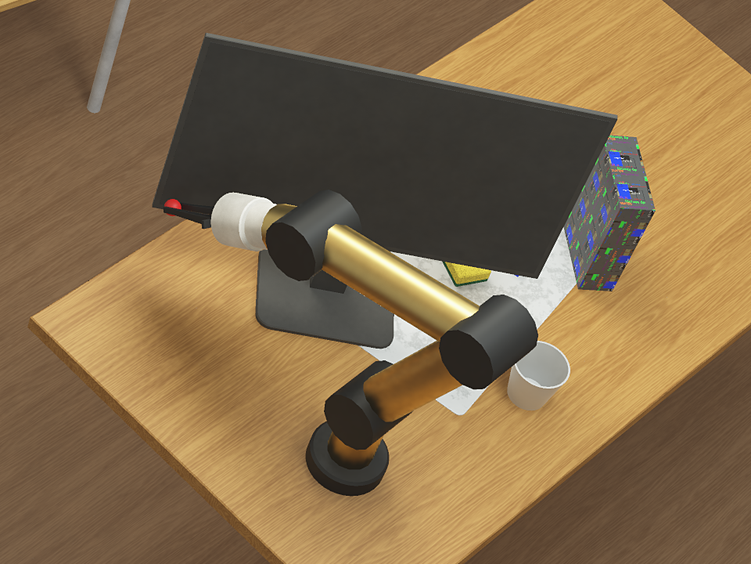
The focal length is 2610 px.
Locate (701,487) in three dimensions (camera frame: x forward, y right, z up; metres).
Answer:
(5.178, 0.646, -0.407)

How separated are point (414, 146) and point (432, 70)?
0.679 meters

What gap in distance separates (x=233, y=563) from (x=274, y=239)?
50.35 inches

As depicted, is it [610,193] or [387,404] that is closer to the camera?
[387,404]

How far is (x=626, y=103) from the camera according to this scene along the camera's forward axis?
14.892 feet

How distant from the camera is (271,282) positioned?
13.310 feet

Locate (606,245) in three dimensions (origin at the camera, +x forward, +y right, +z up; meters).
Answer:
(4.150, 0.368, 0.058)

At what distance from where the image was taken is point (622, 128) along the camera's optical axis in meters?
4.497

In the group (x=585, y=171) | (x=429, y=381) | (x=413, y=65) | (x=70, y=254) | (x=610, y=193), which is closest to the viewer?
(x=429, y=381)

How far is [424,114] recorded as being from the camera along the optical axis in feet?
12.309

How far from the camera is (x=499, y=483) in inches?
155.32

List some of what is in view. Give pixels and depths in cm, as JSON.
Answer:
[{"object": "cup", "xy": [537, 377], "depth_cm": 407.9}, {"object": "monitor", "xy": [383, 160], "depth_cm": 382.7}]

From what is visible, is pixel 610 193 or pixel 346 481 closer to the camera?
pixel 346 481

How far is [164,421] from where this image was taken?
385.2 cm

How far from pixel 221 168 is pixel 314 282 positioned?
0.302m

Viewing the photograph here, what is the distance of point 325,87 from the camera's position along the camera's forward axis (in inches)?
146.09

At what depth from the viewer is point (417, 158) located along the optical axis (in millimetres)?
3824

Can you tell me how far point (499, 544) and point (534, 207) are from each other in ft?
3.999
